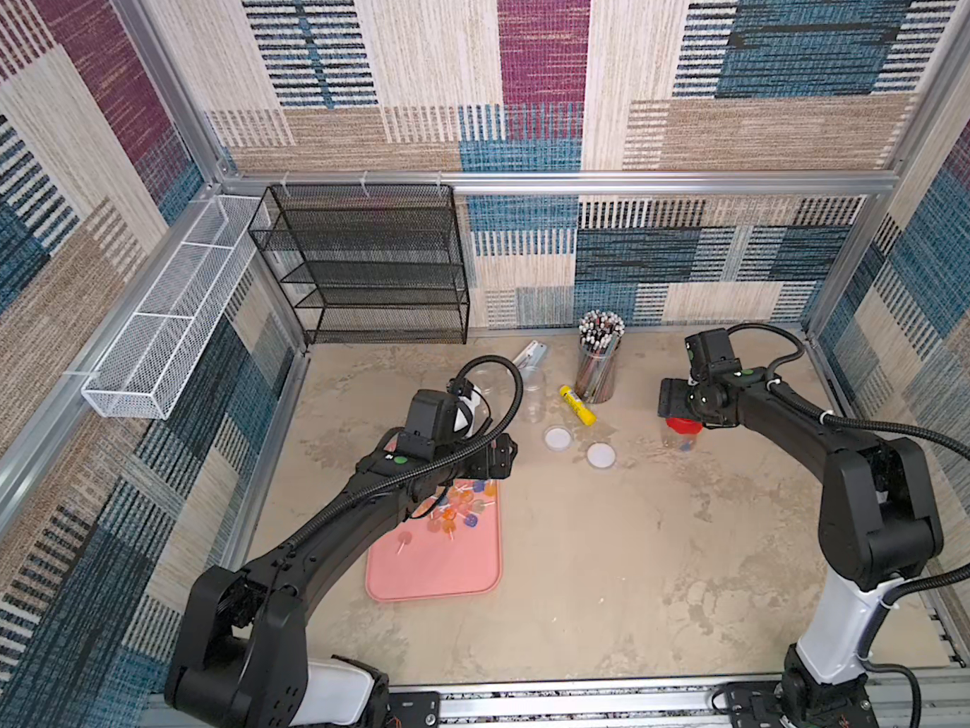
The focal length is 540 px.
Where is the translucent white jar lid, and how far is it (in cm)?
(558, 439), 104.6 cm
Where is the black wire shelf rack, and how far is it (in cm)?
(357, 263), 112.6 cm
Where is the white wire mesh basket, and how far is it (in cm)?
(140, 376), 71.2 cm
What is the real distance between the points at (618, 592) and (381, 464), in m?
0.468
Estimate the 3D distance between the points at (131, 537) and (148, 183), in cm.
51.8
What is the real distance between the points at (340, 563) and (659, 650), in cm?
53.3
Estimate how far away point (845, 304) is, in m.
1.157
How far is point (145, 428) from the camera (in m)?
0.783
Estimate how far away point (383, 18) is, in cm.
76.8
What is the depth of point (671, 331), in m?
1.262
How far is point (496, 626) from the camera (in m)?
0.838
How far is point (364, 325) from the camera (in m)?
1.242
